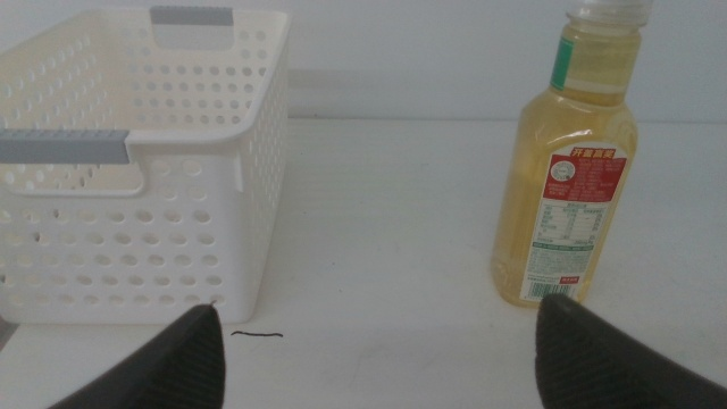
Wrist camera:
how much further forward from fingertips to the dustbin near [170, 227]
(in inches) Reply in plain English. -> Looks like 6.0 inches.
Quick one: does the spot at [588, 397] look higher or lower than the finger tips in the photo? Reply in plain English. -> The spot at [588, 397] is lower in the photo.
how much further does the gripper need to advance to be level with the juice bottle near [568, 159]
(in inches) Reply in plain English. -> The juice bottle near [568, 159] is 6.3 inches ahead.
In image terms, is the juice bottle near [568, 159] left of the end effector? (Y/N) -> N
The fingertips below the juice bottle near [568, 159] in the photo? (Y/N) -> Y.
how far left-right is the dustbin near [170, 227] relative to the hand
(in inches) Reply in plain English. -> Looks like 4.2 inches to the left.
